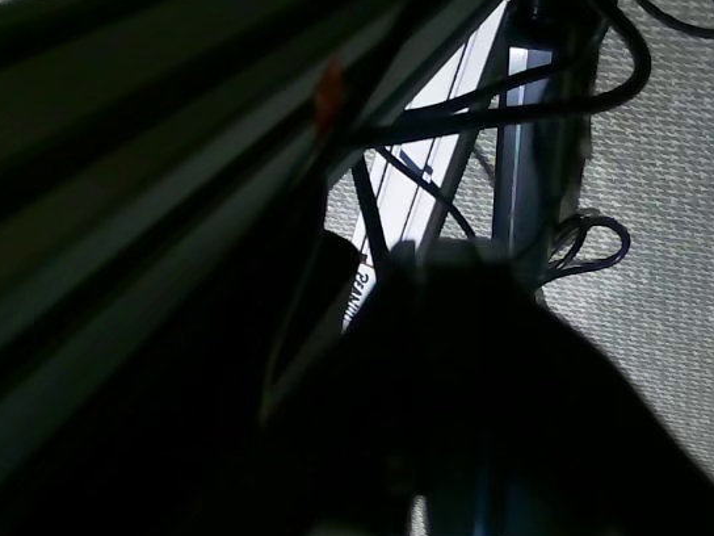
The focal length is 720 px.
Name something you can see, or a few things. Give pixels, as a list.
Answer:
- aluminium frame rail [9,181]

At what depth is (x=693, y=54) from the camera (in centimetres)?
49.9

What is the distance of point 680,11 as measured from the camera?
49.2 centimetres

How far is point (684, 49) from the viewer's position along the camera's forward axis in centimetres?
50.1

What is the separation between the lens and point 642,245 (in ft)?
1.930

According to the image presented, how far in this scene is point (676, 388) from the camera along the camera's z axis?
2.124ft

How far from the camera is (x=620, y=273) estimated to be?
0.609 meters

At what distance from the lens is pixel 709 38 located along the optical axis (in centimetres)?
49.0
